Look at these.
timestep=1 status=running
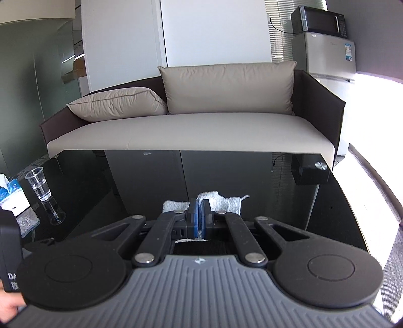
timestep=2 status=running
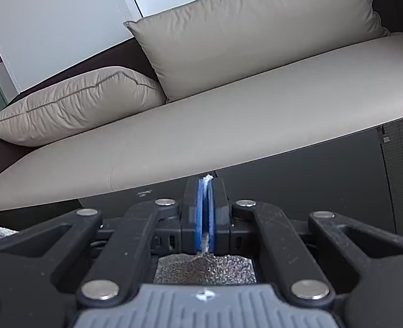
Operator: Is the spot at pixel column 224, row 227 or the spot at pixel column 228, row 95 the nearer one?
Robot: the spot at pixel column 224, row 227
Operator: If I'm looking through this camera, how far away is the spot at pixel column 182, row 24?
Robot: around 51 in
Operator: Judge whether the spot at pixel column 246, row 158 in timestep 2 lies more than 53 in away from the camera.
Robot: no
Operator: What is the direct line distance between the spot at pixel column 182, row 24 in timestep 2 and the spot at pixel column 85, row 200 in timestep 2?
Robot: around 32 in
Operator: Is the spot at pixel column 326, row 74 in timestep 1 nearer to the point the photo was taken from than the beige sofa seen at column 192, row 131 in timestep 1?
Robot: no
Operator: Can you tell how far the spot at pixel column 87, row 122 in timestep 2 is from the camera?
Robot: around 60 in
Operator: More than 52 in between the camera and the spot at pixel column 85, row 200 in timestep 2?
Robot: no
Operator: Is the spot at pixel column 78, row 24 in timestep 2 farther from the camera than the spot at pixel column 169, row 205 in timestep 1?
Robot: yes
